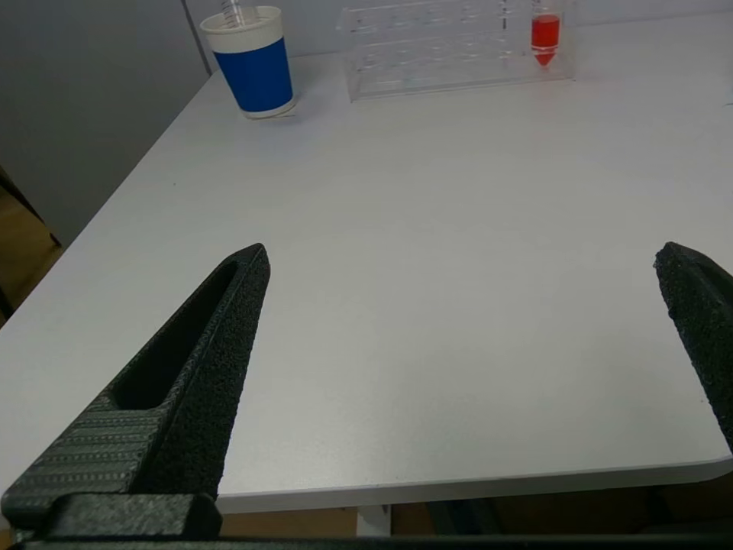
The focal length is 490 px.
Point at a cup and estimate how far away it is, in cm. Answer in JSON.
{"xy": [248, 48], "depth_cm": 47.1}
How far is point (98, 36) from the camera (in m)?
0.694
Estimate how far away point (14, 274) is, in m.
1.690
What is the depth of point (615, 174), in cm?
37.8
